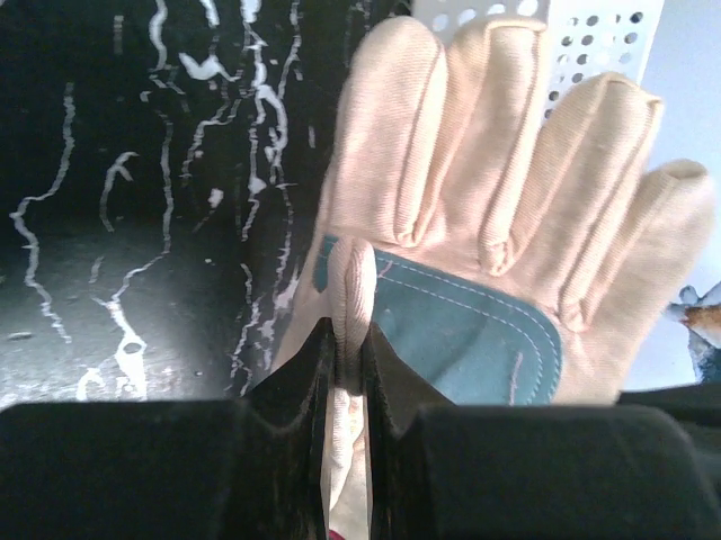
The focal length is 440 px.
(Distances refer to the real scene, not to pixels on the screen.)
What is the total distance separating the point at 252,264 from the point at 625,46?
34.3 cm

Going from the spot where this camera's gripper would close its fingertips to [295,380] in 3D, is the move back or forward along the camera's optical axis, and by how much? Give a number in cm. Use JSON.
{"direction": "back", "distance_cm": 5.8}

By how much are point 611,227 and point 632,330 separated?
0.167 ft

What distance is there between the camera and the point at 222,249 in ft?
0.608

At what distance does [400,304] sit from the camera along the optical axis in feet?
0.538

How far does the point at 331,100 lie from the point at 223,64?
6.2 centimetres

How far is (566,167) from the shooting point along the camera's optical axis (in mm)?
155

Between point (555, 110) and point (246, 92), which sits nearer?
point (555, 110)

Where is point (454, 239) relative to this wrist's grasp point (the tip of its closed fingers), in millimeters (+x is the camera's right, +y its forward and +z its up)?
(39, 16, 32)

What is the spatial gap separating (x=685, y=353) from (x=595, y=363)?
2.210ft

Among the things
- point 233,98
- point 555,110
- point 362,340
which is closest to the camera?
point 362,340

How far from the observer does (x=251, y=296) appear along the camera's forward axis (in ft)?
0.670

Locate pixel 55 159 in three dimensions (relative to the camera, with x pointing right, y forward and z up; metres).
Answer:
(-0.089, 0.131, 0.035)

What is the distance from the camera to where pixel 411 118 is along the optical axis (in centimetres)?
14.6

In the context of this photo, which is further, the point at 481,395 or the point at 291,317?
the point at 291,317

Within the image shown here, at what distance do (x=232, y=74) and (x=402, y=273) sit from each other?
10.1 centimetres

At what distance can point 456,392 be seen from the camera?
0.546 ft

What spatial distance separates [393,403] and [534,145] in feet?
0.376

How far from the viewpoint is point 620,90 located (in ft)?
0.472

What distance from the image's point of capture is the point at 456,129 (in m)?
0.150

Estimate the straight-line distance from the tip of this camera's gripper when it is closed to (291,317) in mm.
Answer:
84

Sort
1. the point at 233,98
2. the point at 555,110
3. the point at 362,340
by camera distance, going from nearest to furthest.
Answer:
the point at 362,340 < the point at 555,110 < the point at 233,98

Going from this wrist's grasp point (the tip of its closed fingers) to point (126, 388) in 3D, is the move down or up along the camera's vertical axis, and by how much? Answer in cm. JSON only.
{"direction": "down", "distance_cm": 2.5}

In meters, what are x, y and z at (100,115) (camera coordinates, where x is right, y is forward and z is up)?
(-0.079, 0.138, 0.050)

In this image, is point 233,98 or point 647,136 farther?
point 233,98

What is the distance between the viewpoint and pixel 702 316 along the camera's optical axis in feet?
2.236

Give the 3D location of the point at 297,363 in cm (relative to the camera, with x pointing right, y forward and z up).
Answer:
(-1.2, 10.2, -2.1)
